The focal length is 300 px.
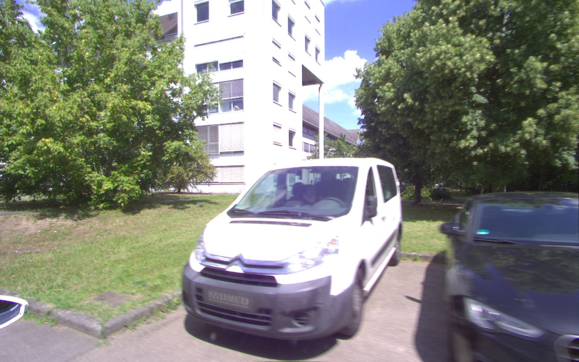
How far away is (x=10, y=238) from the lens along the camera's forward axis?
6724 millimetres

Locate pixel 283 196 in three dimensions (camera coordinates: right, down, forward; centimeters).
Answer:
(-10, 16, 496)

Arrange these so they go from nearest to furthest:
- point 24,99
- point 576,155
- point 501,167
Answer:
1. point 24,99
2. point 576,155
3. point 501,167

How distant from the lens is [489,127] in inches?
380

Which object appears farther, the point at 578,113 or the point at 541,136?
the point at 541,136

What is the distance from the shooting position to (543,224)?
4.20m

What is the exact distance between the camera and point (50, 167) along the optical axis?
8632 mm

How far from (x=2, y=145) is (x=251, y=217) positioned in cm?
880

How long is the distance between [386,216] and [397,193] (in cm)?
187

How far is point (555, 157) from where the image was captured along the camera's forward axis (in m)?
8.56

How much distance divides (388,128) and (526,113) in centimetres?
866

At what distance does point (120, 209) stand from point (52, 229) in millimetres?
2397

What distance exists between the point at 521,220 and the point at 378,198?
85.9 inches

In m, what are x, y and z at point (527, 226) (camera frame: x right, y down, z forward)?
(3.43, 0.56, 4.27)

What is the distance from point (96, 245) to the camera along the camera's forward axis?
20.8ft

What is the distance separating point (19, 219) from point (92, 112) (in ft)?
11.3

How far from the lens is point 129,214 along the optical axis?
9.05 meters

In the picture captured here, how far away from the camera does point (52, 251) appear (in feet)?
19.3

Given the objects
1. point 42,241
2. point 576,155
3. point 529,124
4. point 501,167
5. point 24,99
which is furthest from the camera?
point 501,167

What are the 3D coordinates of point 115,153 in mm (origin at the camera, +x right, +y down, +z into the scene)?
(-6126, -1110, 10434)

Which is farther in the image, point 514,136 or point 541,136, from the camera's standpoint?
point 514,136

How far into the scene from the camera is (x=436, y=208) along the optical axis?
57.2 feet

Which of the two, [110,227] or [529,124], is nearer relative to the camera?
[110,227]
